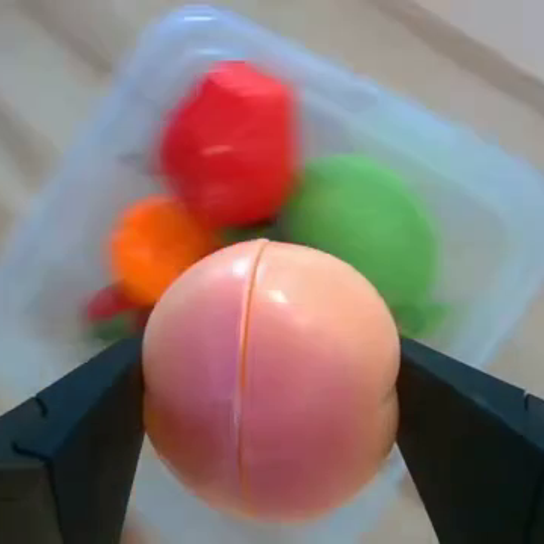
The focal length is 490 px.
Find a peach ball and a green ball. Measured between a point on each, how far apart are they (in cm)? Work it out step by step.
Peach ball: at (271, 345), depth ≈ 8.3 cm
Green ball: at (355, 213), depth ≈ 18.1 cm
Difference in the image plane ≈ 5.2 cm
Depth difference = 18.1 - 8.3 = 9.8 cm
Distance = √(difference in the image plane² + depth difference²) = √(5.2² + 9.8²) = 11.1 cm
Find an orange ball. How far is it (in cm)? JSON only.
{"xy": [160, 239], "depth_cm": 20.8}
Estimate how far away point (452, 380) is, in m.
0.081
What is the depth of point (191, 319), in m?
0.088
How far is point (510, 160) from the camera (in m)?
0.222
